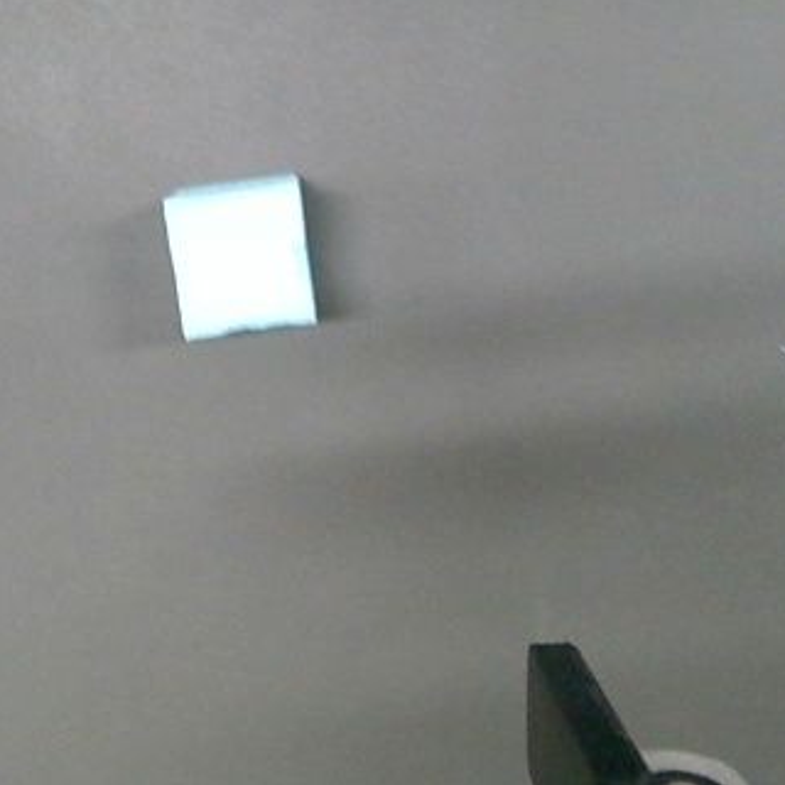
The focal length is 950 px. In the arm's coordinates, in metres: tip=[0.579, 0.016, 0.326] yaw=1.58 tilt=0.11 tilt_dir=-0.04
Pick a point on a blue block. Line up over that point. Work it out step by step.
Blue block: pixel (244, 261)
Spot straight below the gripper: (296, 349)
Offset right in the image ≈ -0.021 m
Offset up in the image ≈ 0.050 m
Image right, in the arm's axes = (cos(yaw), sin(yaw)) = (cos(1.58), sin(1.58)) = (-0.009, 1.000)
Image up, in the arm's axes = (-sin(yaw), cos(yaw)) = (-1.000, -0.009)
Move = offset right * image right + offset up * image up = -0.021 * (-0.009, 1.000) + 0.050 * (-1.000, -0.009) = (-0.050, -0.021) m
New position = tip + move = (0.579, 0.016) + (-0.050, -0.021) = (0.529, -0.005) m
Distance to move = sqrt((-0.050)^2 + (-0.021)^2) = 0.054 m
Lined up before the move (within 0.02 m)? 0.054 >= 0.02, so no
